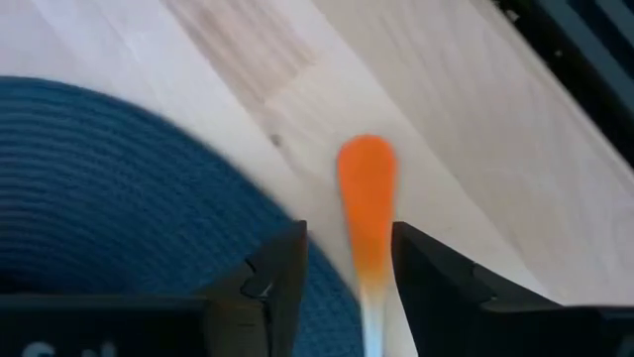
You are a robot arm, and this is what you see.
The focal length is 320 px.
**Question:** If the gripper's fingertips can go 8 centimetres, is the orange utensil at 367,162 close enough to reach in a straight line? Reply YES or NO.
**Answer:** YES

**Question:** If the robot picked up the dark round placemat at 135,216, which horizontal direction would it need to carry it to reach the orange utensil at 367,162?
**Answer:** right

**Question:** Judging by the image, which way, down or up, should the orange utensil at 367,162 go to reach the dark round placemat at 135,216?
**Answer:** down

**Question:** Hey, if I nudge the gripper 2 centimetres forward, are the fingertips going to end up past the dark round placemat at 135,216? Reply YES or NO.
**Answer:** NO

